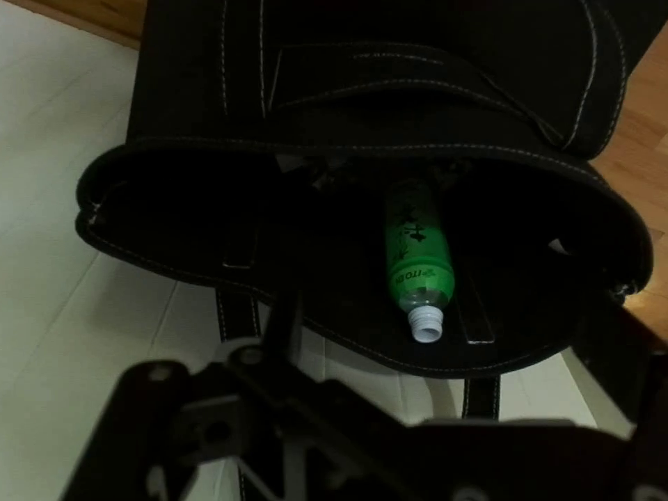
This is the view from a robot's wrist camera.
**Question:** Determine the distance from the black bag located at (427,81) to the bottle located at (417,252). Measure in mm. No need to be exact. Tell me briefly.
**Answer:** roughly 166 millimetres

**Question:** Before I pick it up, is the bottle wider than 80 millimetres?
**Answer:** No.

